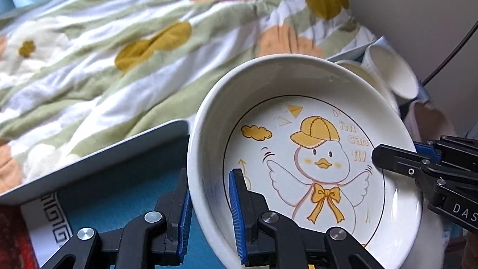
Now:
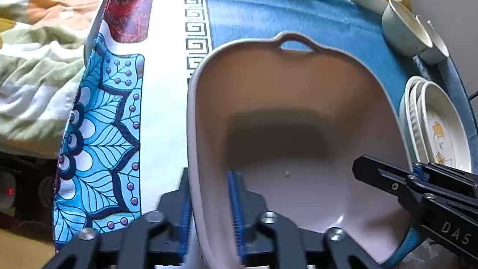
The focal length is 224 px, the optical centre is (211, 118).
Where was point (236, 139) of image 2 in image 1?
out of view
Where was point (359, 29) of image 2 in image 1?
hidden
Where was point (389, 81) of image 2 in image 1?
hidden
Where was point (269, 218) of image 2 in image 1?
on the gripper
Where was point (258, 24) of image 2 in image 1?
out of view
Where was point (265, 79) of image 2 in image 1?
out of view
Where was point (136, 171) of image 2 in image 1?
out of view
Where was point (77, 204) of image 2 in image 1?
out of view
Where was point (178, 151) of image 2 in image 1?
out of view
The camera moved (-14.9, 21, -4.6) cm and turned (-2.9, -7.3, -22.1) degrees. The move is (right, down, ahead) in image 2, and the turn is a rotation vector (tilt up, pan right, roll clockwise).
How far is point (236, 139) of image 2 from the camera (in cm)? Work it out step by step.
Same point in image 1: out of view, so can't triangulate
Estimated depth ≈ 17.1 cm
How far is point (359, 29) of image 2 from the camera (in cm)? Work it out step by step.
Same point in image 1: hidden, so can't triangulate
Estimated depth ≈ 27.7 cm
